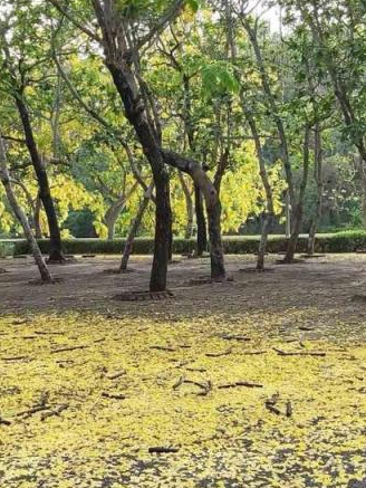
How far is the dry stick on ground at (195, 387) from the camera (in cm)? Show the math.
Edges: (173, 384), (213, 389)
Physical span: about 32.4 cm
Span in pixels = sqrt((213 - 173)^2 + (389 - 384)^2) = 40 px
Focal length: about 720 px
Distance from the camera = focal length * physical span / span in pixels = 720 * 32.4 / 40 = 583.2 cm
